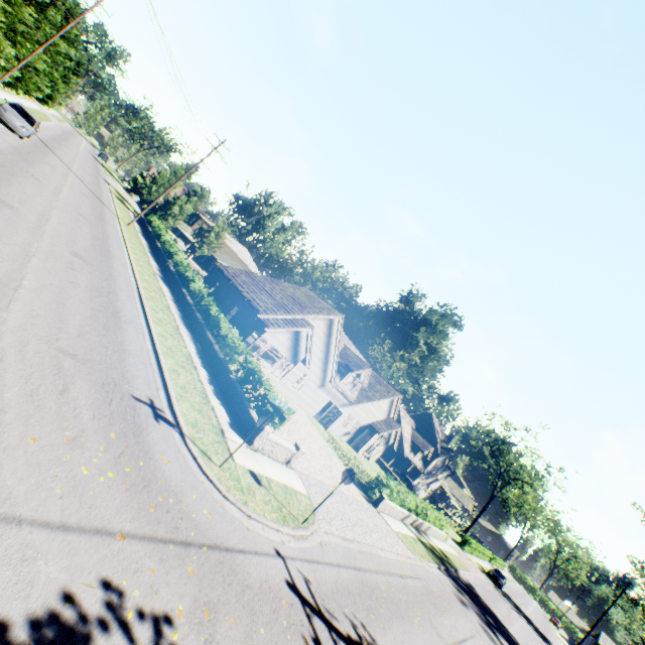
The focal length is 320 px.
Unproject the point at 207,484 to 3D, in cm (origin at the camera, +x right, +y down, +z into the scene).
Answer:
(-284, 399, 795)

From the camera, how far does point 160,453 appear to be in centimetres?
744

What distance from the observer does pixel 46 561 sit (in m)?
3.96

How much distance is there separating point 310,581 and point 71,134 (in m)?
83.5

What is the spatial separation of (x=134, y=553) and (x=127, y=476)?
59.5 inches

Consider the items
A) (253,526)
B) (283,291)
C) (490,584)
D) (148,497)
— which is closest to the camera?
(148,497)

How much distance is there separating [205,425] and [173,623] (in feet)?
19.2

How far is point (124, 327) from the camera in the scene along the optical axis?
11.4 metres

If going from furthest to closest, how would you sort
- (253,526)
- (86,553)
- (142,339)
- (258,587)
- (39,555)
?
1. (142,339)
2. (253,526)
3. (258,587)
4. (86,553)
5. (39,555)

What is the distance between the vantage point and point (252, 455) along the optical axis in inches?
448

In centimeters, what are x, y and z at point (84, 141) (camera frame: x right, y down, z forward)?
(-5755, -4368, 7788)

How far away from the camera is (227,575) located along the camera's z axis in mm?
6141

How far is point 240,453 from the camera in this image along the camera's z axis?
1070 centimetres

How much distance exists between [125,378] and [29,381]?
2.85m

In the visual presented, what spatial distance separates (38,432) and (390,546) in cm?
1698

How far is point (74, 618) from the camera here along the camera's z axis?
3.74 m

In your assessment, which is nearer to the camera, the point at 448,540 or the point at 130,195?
the point at 448,540

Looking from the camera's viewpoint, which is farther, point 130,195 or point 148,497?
point 130,195

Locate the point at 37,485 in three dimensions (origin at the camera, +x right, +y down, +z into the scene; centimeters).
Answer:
(-407, 232, 461)

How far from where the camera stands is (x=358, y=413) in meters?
33.1

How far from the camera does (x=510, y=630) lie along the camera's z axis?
25.3 metres

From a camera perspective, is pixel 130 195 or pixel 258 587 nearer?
pixel 258 587

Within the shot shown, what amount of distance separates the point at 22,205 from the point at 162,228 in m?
23.8
